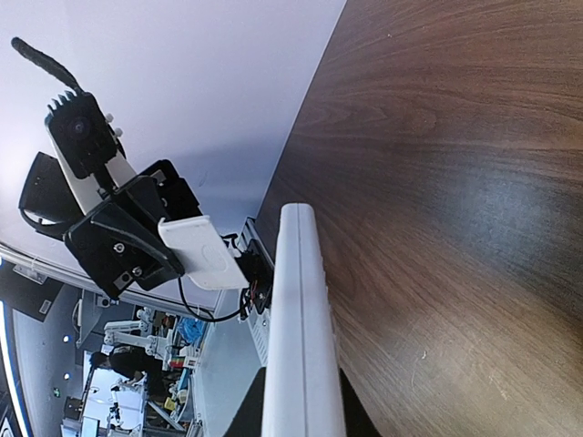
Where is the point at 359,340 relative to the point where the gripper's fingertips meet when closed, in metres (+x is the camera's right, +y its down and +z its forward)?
(0.060, 0.066, 0.187)

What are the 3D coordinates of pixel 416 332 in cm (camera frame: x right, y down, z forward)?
(9.6, 9.2, 22.2)

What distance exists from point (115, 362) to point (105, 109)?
334.0 centimetres

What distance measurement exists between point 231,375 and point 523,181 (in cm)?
58.7

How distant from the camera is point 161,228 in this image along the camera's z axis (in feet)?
0.47

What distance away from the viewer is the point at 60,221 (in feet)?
0.72

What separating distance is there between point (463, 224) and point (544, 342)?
10.9cm

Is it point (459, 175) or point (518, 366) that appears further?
point (459, 175)

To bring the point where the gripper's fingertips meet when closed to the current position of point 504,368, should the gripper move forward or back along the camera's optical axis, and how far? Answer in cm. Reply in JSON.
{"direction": "forward", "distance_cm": 5.4}

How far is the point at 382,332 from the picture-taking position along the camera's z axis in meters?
0.26

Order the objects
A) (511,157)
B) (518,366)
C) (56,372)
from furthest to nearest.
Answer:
(56,372) > (511,157) > (518,366)

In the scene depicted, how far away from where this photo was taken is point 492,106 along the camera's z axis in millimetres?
208

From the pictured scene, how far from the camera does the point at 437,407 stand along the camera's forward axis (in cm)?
17.6

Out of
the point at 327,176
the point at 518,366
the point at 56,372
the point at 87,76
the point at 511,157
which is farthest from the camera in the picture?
the point at 56,372

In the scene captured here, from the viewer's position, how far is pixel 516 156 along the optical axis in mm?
180

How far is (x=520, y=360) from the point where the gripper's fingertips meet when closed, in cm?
14.5

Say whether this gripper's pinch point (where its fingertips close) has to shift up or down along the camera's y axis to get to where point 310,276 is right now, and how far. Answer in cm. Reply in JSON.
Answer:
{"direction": "up", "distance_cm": 3.6}

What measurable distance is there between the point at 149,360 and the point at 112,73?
10.919 ft

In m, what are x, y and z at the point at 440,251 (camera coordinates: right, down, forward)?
(0.115, 0.028, 0.227)

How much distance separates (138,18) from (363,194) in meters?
0.63

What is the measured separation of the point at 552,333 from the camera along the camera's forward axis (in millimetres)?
125

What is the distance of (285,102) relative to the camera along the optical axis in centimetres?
68.8

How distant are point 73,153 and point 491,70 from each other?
327 mm

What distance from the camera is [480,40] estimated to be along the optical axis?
22.9 centimetres

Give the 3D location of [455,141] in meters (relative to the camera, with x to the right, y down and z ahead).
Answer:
(0.139, -0.066, 0.241)

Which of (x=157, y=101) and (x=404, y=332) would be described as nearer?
(x=404, y=332)

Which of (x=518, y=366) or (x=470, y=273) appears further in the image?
(x=470, y=273)
